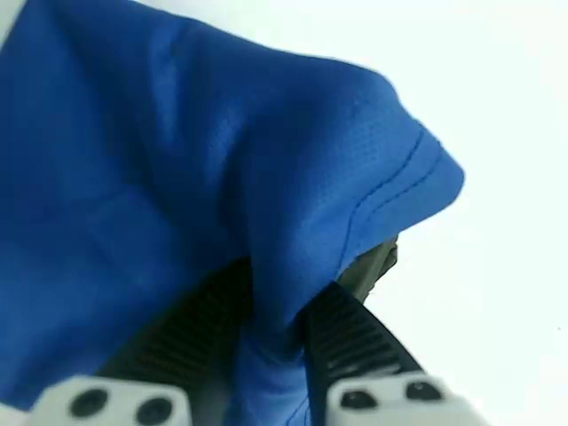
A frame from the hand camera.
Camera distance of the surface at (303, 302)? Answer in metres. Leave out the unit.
0.111

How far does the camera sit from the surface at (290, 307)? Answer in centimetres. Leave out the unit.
11.1

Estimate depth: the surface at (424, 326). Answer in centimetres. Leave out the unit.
21.8

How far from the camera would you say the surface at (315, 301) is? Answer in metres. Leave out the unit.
0.110

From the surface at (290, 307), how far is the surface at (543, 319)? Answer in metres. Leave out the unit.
0.197

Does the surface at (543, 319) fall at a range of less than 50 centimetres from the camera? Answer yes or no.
Yes.

